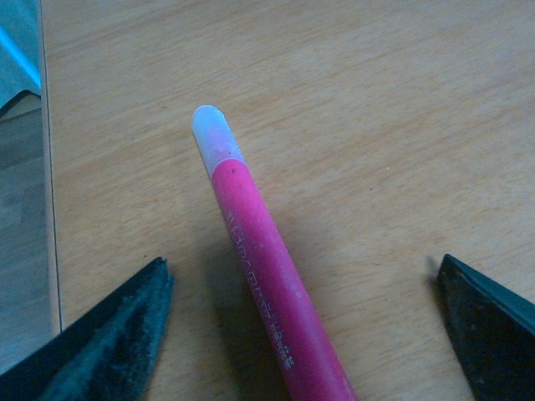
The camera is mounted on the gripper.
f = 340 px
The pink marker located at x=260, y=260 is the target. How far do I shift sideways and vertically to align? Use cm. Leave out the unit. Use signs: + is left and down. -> (+1.1, -0.5)
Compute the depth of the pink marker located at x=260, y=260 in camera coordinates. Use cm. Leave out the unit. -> 10.1
